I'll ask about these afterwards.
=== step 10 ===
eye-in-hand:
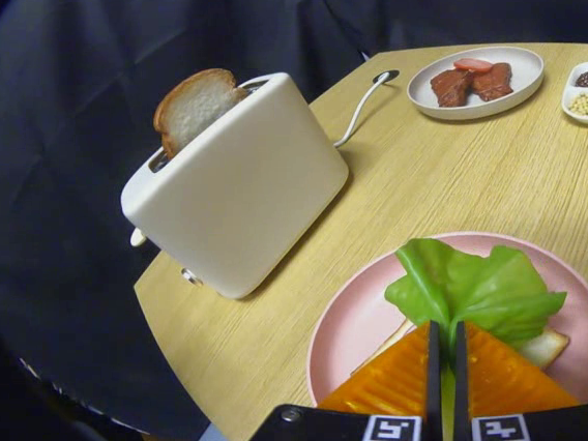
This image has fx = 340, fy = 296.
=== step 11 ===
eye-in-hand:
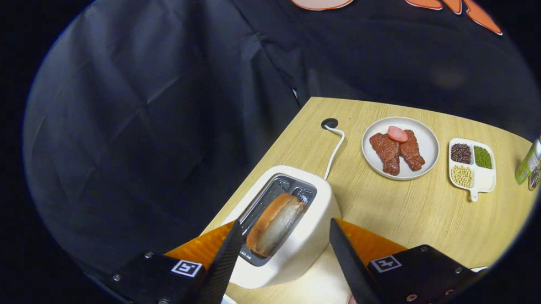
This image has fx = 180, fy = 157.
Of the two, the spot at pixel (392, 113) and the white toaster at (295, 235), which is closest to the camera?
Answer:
white toaster at (295, 235)
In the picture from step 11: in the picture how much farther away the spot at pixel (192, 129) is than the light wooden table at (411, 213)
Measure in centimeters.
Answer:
46.9
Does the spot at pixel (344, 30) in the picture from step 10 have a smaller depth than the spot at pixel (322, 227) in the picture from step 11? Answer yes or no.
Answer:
No.
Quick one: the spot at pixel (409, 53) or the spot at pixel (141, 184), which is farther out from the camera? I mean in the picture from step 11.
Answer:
spot at pixel (141, 184)
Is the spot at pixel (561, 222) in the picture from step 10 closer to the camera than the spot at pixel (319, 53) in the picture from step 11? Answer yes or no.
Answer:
Yes.
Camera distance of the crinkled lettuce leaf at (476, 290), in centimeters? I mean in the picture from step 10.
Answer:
13.8
